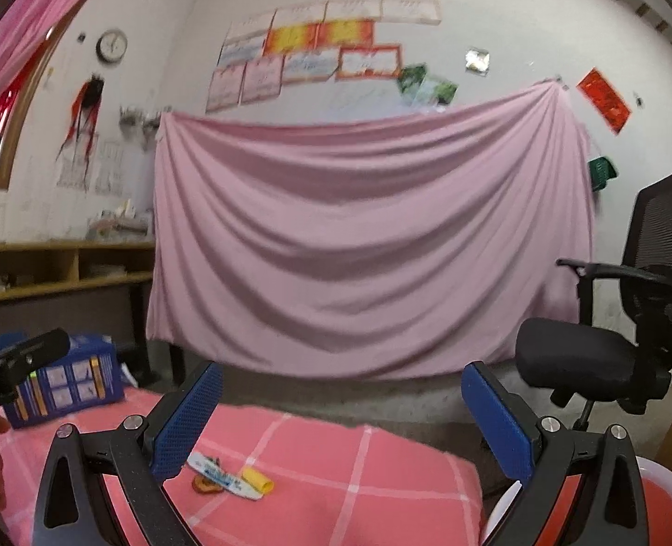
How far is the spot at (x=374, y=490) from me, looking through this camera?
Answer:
19.8cm
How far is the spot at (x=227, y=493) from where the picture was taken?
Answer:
17.7cm
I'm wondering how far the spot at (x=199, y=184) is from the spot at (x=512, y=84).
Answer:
141.9cm
